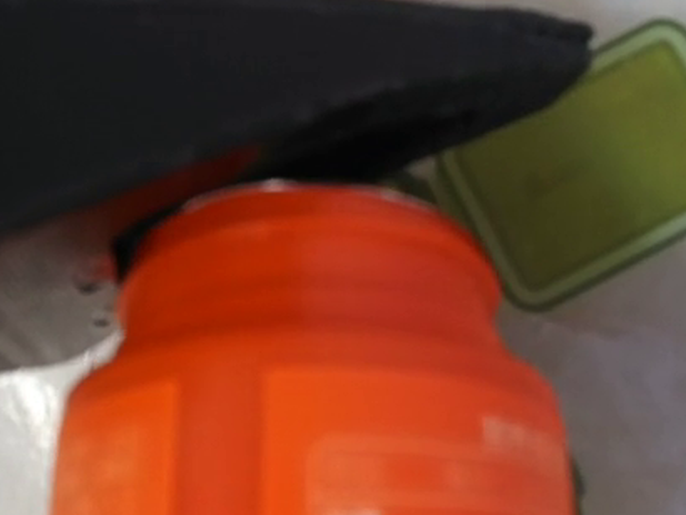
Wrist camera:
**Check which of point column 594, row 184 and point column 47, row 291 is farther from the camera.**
point column 594, row 184

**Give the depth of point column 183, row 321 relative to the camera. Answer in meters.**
0.072m

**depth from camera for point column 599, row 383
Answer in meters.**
0.133m

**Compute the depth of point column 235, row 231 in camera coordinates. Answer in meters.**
0.073m

